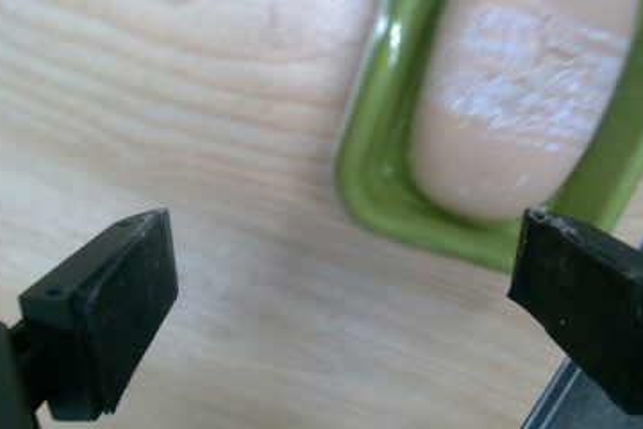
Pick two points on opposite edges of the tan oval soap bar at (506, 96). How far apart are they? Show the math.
Real size ≈ 6.2 cm
Endpoints: (425, 74), (599, 121)
Apparent size = sqrt((599 - 425)^2 + (121 - 74)^2) = 180 px
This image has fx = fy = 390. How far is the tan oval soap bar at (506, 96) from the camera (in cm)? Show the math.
Depth = focal length * real size / apparent size = 390 * 6.2 / 180 = 13.4 cm
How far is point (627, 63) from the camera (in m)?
0.135
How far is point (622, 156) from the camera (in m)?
0.128
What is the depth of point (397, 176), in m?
0.150
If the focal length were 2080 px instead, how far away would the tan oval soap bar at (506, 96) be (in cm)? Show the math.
Depth = focal length * real size / apparent size = 2080 * 6.2 / 180 = 71.6 cm
